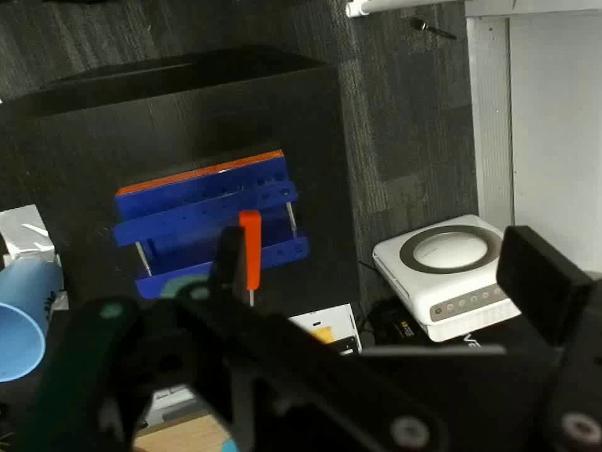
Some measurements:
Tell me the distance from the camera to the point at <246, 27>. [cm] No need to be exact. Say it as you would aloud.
One hundred twenty-eight centimetres
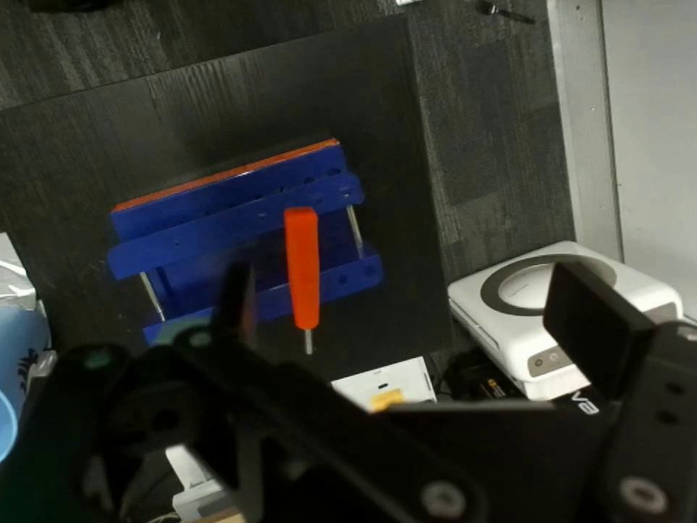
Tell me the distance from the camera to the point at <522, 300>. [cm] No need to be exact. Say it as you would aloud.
One hundred thirty-three centimetres
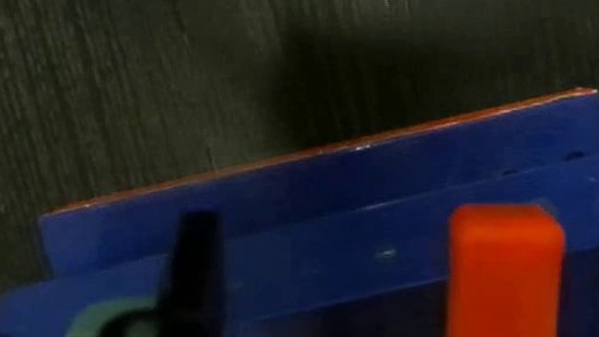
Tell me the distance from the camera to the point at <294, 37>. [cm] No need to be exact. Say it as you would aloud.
Twenty-nine centimetres
